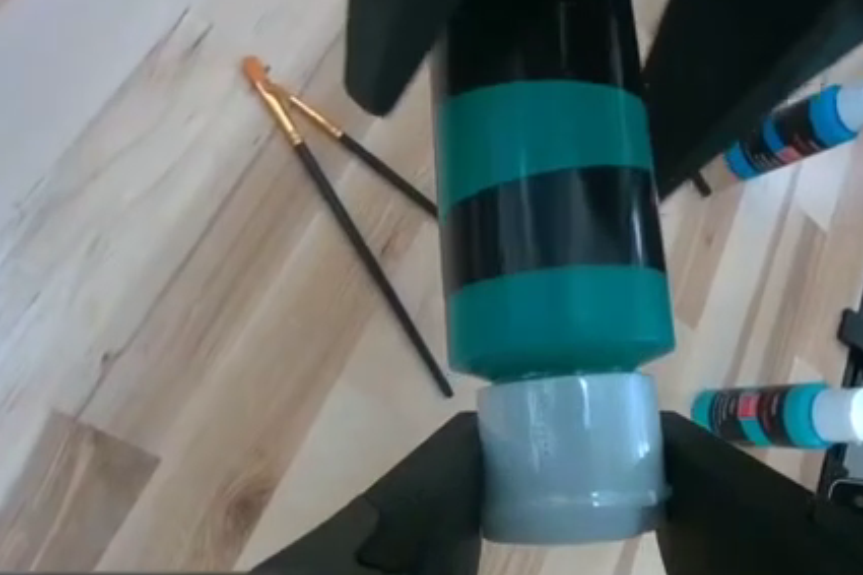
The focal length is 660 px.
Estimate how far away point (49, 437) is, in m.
0.227
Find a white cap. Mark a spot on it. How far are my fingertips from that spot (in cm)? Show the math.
Where the fingertips would meet: at (576, 440), depth ≈ 11.0 cm
White cap: at (847, 407), depth ≈ 30.9 cm
Ahead = object depth - fingertip depth = 30.9 - 11.0 = 19.9 cm
Right of the fingertips ≈ 14.7 cm
Down from the fingertips ≈ 2.0 cm
Straight-line distance = sqrt(ahead^2 + right^2 + down^2) = sqrt(19.9^2 + 14.7^2 + 2.0^2) = 24.8 cm
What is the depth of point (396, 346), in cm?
29.8
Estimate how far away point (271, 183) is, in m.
0.279
